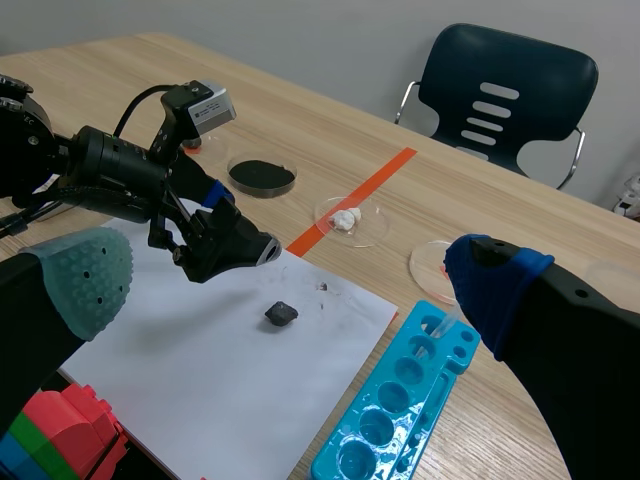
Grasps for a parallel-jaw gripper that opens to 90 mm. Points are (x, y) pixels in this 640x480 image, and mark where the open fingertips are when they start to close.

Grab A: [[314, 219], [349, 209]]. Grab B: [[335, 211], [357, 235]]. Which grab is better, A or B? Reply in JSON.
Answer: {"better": "B", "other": "slips"}

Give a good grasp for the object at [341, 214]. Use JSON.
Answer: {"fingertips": [[328, 226], [365, 218]]}

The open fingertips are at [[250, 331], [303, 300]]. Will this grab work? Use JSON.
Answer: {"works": true}

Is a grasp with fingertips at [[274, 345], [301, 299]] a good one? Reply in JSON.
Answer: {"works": true}

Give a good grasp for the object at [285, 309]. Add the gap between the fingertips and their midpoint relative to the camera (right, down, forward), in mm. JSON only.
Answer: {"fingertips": [[268, 333], [292, 304]], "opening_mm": 38, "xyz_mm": [-40, 71, 348]}

